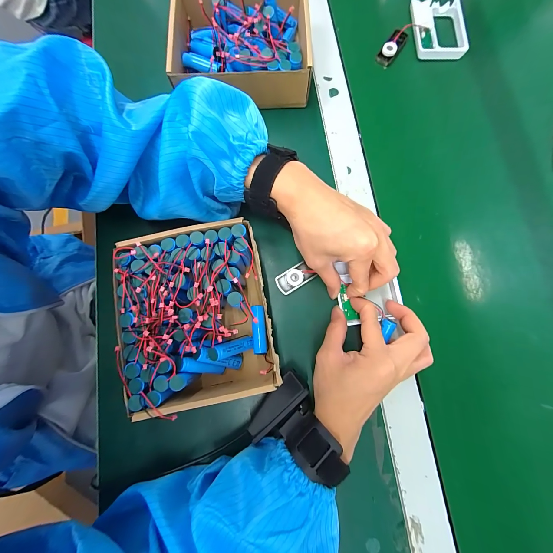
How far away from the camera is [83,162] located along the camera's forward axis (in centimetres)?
23.2

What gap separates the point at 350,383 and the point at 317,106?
0.338m

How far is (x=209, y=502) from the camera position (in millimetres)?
194

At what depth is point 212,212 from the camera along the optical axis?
0.280 meters

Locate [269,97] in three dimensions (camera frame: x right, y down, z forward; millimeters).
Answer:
(-8, -226, 325)

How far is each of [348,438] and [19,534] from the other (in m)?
0.295

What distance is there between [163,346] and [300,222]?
0.165 m

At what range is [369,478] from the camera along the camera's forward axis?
263 mm

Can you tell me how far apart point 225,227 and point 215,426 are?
0.210 m

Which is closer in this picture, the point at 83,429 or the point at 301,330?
the point at 301,330

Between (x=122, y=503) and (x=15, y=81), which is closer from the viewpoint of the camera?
(x=15, y=81)

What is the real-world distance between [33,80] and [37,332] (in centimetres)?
24.9

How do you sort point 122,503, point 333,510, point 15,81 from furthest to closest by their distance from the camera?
point 122,503 → point 333,510 → point 15,81

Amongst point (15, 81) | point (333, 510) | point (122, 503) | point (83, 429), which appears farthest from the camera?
point (83, 429)

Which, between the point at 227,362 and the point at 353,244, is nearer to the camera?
the point at 353,244

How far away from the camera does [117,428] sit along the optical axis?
10.89 inches

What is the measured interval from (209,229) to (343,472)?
9.85 inches

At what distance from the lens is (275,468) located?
20.8cm

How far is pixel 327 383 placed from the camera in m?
0.232

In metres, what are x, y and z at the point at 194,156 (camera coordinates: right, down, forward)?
(-0.067, -0.098, 0.209)

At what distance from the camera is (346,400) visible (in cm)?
22.0

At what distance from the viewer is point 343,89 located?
1.156 feet

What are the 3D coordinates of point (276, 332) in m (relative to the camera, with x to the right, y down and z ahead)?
(0.000, 0.064, 0.293)
